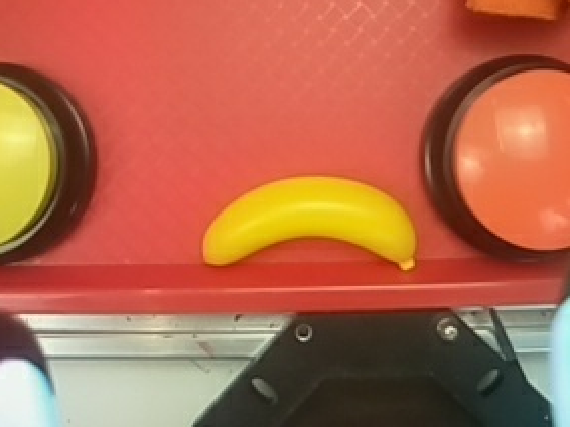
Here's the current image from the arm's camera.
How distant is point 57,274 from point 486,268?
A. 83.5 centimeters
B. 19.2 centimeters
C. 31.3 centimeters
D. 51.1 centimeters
B. 19.2 centimeters
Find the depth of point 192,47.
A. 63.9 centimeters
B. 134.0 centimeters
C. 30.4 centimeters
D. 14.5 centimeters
C. 30.4 centimeters
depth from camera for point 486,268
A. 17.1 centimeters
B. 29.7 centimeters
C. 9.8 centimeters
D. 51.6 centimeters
B. 29.7 centimeters
